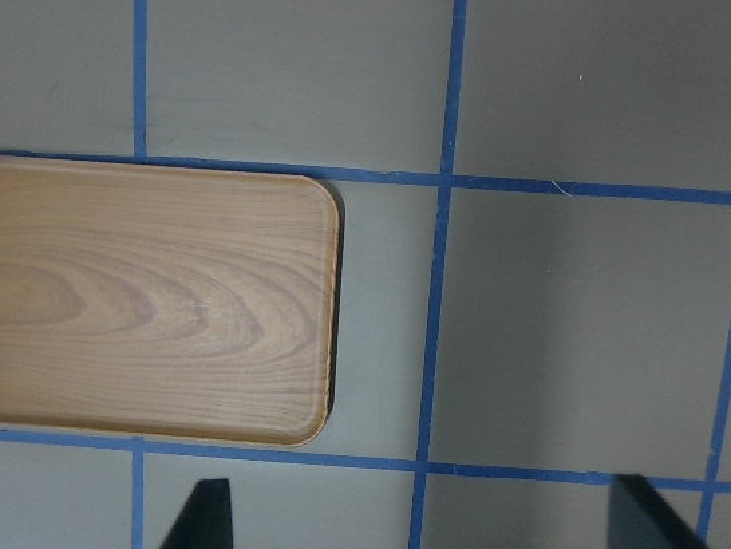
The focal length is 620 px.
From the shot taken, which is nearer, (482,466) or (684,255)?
(684,255)

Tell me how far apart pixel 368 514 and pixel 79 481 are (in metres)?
0.254

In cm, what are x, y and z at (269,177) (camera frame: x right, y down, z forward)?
(-7.6, -7.7, 49.5)

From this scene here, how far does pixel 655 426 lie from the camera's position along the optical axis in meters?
0.518

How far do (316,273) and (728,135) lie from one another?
340mm

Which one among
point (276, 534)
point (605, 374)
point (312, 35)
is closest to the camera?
point (312, 35)

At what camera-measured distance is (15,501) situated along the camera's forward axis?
550 mm

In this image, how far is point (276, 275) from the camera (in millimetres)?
508

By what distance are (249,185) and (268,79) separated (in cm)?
8.4

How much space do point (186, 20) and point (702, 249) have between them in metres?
0.443

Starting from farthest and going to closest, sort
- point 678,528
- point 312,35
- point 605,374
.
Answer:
point 605,374
point 312,35
point 678,528

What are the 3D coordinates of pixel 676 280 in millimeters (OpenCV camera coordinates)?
(250, 5, 498)

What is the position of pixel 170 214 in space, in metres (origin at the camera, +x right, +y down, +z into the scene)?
(-0.158, -0.048, 0.503)

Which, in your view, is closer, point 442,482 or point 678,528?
point 678,528

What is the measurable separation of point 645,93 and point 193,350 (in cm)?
41.5

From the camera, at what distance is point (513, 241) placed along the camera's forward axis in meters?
0.498

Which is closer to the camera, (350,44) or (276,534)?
(350,44)

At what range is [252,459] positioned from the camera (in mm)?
535

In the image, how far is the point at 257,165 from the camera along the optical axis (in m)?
0.495

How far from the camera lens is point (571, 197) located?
1.609 ft

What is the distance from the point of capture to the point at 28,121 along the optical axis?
0.496 meters

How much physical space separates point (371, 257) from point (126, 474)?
0.939ft

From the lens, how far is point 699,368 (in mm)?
509
